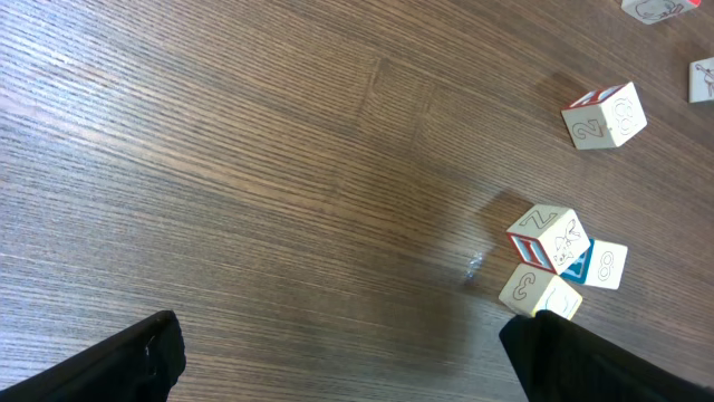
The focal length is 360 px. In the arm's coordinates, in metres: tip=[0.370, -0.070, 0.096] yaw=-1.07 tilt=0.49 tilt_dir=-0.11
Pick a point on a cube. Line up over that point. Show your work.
Cube: at (537, 290)
Going straight down, the gripper lands at: (299, 252)
Offset right in the picture ≈ 0.143 m
Offset up in the picture ≈ -0.027 m
Picture right, in the arm's axes = (cos(yaw), sin(yaw)) = (cos(-1.07), sin(-1.07)) = (0.480, -0.877)
Picture up, in the arm's axes = (-sin(yaw), cos(yaw)) = (0.877, 0.480)
Move = offset right · picture right + offset up · picture up = 0.143 · (0.480, -0.877) + (-0.027) · (0.877, 0.480) = (0.045, -0.138) m
Target = tip + move = (0.370, -0.070) + (0.045, -0.138) = (0.415, -0.208) m
Length of the move = √(0.045² + (-0.138)²) = 0.145 m
Lined up before moving (within 0.02 m)? 0.145 ≥ 0.02, so no
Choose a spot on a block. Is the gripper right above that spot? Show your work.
Block: at (604, 117)
Going straight down, the gripper lands at: (299, 252)
Offset right in the picture ≈ 0.179 m
Offset up in the picture ≈ 0.080 m
Picture right, in the arm's axes = (cos(yaw), sin(yaw)) = (cos(-1.07), sin(-1.07)) = (0.480, -0.877)
Picture up, in the arm's axes = (-sin(yaw), cos(yaw)) = (0.877, 0.480)
Move = offset right · picture right + offset up · picture up = 0.179 · (0.480, -0.877) + 0.080 · (0.877, 0.480) = (0.156, -0.119) m
Target = tip + move = (0.370, -0.070) + (0.156, -0.119) = (0.526, -0.189) m
Length of the move = √(0.156² + (-0.119)²) = 0.196 m
Lined up (within 0.02 m)? 0.196 ≥ 0.02, so no
